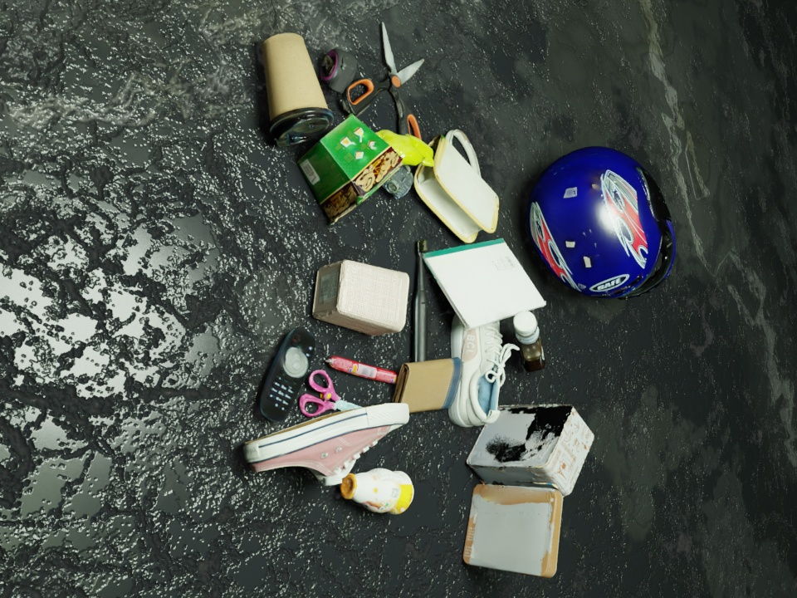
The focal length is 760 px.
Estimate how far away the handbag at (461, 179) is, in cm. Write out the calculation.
Endpoints: (440, 135), (489, 233)
Actual span ~ 18.7 cm
Span in the image = sqrt((489 - 440)**2 + (233 - 135)**2) = 110 px
Depth = focal length * actual span / span in the image = 760 * 18.7 / 110 = 129.2 cm
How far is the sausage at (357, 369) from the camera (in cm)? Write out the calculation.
Endpoints: (325, 360), (396, 379)
Actual span ~ 11.1 cm
Span in the image = sqrt((396 - 325)**2 + (379 - 360)**2) = 73 px
Depth = focal length * actual span / span in the image = 760 * 11.1 / 73 = 115.6 cm
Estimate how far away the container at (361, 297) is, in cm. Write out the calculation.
Endpoints: (313, 299), (408, 299)
Actual span ~ 13.8 cm
Span in the image = 408 - 313 = 95 px
Depth = focal length * actual span / span in the image = 760 * 13.8 / 95 = 110.4 cm
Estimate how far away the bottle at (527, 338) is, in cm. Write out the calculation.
Endpoints: (523, 312), (535, 371)
Actual span ~ 10.3 cm
Span in the image = sqrt((535 - 523)**2 + (371 - 312)**2) = 60 px
Depth = focal length * actual span / span in the image = 760 * 10.3 / 60 = 130.5 cm
